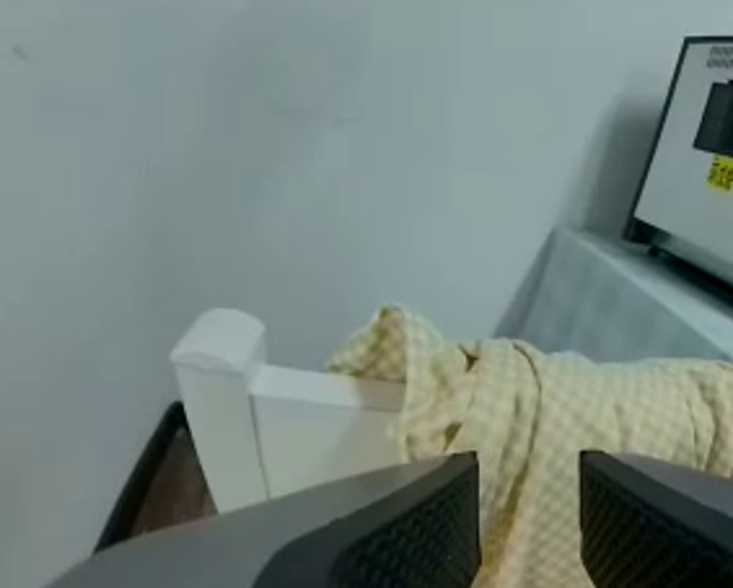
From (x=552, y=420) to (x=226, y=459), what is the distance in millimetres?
130

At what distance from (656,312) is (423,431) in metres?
0.527

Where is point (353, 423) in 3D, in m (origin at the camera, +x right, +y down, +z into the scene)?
(-0.006, 0.048, 0.151)

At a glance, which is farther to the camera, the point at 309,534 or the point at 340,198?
the point at 340,198

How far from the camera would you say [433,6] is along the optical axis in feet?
2.223

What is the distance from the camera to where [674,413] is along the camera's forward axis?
0.125 m

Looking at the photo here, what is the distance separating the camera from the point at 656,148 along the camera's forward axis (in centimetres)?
59.8

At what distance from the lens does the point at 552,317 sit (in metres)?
0.799

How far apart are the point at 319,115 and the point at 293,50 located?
141 millimetres

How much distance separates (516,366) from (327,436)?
3.04 inches

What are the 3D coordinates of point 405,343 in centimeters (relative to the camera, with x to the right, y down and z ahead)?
(1.3, 1.7, 13.9)

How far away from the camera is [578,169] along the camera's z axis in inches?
30.76

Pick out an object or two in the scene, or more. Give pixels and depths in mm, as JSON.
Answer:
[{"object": "cloth", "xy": [591, 395], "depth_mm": 131}]

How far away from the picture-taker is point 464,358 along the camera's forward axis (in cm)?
14.1

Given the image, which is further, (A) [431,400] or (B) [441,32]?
(B) [441,32]

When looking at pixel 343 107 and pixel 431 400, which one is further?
pixel 343 107

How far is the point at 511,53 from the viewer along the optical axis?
27.36 inches

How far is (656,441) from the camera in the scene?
0.122 m
